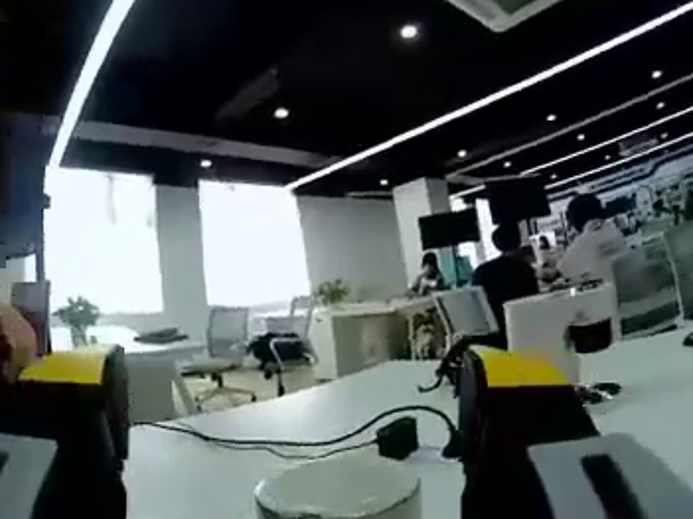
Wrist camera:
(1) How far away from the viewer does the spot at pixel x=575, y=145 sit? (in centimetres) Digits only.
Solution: 534.7
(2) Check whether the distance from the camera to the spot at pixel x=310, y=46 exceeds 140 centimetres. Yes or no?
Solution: Yes
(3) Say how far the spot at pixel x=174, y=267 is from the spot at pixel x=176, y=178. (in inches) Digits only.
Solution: 48.9
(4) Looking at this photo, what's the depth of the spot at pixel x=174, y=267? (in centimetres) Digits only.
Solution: 490.2
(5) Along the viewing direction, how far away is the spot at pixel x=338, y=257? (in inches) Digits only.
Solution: 235.9
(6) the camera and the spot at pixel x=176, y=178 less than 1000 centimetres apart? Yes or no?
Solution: Yes
